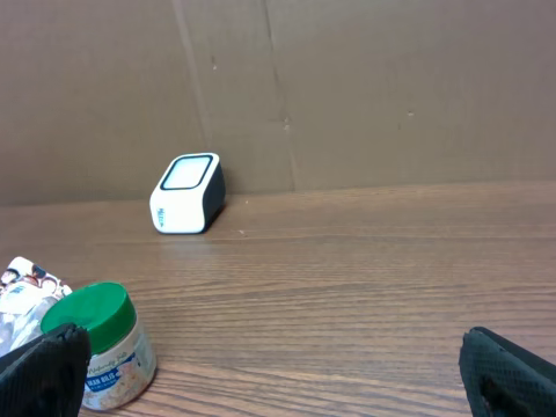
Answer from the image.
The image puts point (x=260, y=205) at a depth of 24.8 in.
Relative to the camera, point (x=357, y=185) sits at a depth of 24.8 in.
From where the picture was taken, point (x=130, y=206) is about 28.5 in away.
